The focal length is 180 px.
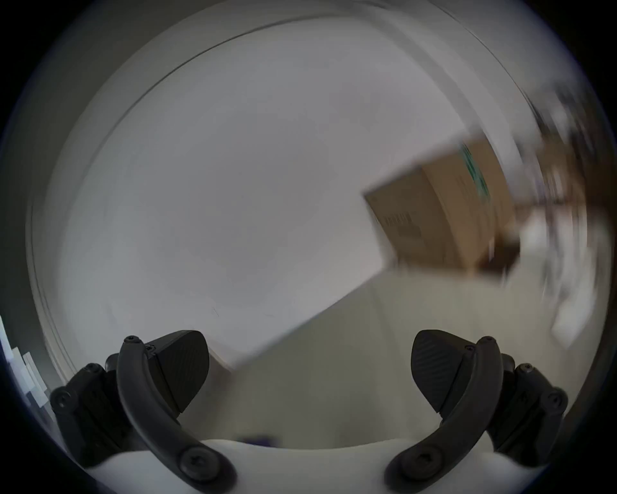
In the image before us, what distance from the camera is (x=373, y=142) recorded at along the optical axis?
1048 mm

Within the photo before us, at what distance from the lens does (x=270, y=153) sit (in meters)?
1.036

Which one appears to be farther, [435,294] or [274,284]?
[274,284]

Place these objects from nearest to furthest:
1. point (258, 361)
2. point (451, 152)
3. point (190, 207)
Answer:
point (451, 152)
point (258, 361)
point (190, 207)

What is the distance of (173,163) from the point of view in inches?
39.57

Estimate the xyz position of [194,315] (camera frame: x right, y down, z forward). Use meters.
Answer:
(-0.825, 0.493, 1.100)

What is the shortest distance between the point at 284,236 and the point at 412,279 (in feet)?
2.467

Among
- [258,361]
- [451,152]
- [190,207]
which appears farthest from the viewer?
[190,207]

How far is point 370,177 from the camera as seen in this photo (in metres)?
1.076

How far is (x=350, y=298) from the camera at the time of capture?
1.039m

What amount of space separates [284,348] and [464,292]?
93.1 centimetres

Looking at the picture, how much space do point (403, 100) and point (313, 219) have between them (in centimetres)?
122.0

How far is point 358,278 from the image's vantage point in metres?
1.121

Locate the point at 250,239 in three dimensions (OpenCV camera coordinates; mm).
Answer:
(-356, -48, 1080)

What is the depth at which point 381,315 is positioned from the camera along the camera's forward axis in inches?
27.71

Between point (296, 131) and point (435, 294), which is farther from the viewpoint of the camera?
point (296, 131)

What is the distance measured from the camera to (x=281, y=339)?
1.066 meters

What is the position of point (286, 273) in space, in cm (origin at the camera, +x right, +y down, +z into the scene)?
(-13.2, 16.2, 110.4)

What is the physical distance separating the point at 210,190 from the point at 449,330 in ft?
4.516

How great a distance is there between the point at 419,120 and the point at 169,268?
2.207 m

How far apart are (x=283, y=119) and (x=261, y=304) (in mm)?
1223

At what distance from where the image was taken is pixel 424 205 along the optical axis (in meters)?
0.579

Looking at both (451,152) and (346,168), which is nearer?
(451,152)
